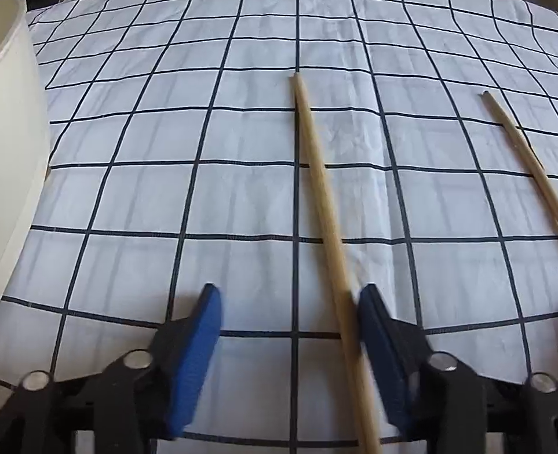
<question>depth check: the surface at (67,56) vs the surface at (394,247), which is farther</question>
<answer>I'd go with the surface at (67,56).</answer>
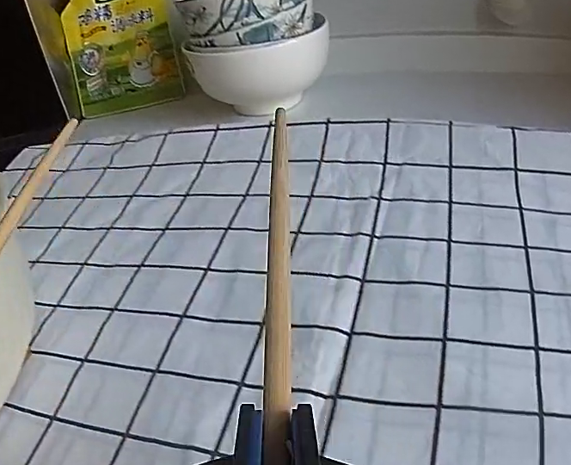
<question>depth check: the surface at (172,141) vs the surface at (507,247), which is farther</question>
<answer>I'd go with the surface at (172,141).</answer>
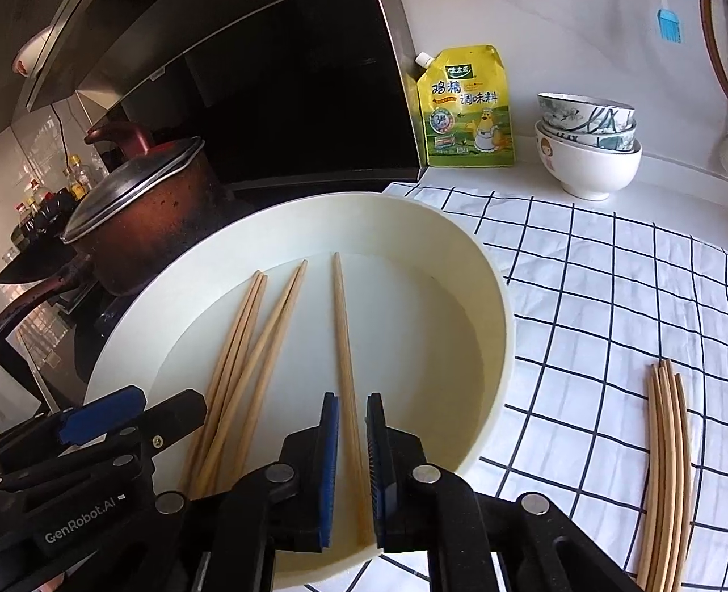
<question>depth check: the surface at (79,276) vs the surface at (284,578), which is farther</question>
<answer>I'd go with the surface at (79,276).</answer>
